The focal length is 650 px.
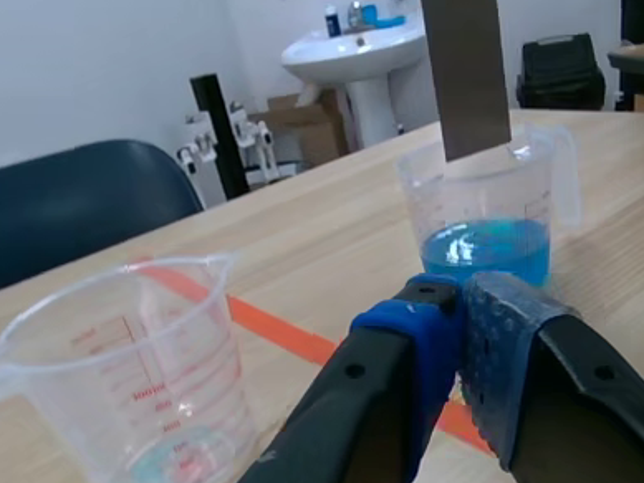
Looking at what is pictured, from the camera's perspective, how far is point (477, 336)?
0.12 metres

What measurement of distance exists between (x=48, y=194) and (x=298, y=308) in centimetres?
43.0

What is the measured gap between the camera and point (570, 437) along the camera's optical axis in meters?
0.09

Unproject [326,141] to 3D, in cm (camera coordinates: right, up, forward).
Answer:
(2.5, 36.9, 249.6)

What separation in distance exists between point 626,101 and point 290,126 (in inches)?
59.47

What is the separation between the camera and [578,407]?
82mm

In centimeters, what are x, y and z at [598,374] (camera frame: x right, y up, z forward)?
(3.8, -1.8, 8.5)

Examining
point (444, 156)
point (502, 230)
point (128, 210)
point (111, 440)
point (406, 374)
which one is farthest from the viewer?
point (128, 210)

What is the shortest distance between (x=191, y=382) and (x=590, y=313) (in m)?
0.22

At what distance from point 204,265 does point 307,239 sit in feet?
0.91

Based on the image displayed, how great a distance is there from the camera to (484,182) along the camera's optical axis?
337mm

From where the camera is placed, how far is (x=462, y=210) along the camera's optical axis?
345 millimetres

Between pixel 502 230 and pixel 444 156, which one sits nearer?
pixel 502 230

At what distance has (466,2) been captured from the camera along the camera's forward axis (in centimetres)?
33.2

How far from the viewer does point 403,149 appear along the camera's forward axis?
2.588ft

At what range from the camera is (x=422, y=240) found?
0.38 m

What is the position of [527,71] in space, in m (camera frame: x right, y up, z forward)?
(0.693, 0.572, 2.196)

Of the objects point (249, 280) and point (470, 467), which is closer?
point (470, 467)

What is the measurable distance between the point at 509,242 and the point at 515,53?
2206 mm

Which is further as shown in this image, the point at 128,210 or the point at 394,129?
the point at 394,129

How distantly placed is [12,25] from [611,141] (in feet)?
6.27

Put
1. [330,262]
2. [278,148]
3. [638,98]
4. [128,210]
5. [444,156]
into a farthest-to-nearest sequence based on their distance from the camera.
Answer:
[278,148]
[638,98]
[128,210]
[330,262]
[444,156]

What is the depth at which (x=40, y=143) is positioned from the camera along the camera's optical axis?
2149 millimetres
